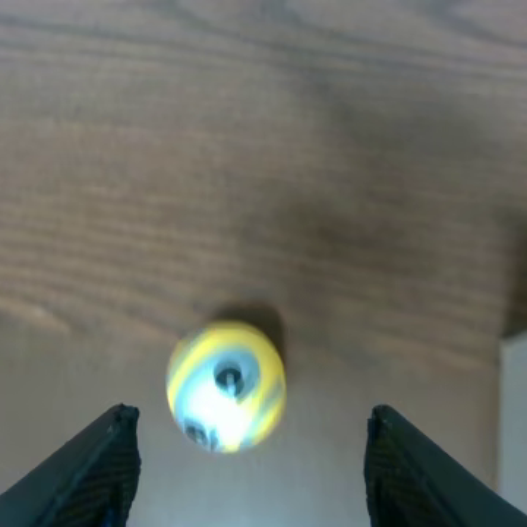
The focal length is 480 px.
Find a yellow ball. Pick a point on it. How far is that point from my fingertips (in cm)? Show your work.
Where the fingertips would meet: at (239, 432), depth ≈ 9.5 cm
Yellow ball: at (226, 381), depth ≈ 21.2 cm
Forward = object depth - fingertip depth = 21.2 - 9.5 = 11.7 cm
Right of the fingertips ≈ -0.7 cm
Down from the fingertips ≈ 1.8 cm
Distance = sqrt(forward^2 + right^2 + down^2) = sqrt(11.7^2 + (-0.7)^2 + 1.8^2) = 11.9 cm
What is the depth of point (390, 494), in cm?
8.7
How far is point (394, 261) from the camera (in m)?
0.273
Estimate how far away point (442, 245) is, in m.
0.273
